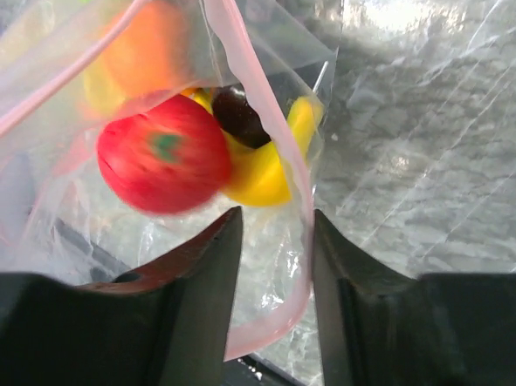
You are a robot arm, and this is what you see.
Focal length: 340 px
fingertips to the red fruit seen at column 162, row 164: 0.067 m
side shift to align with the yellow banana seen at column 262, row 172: Left 0.008 m
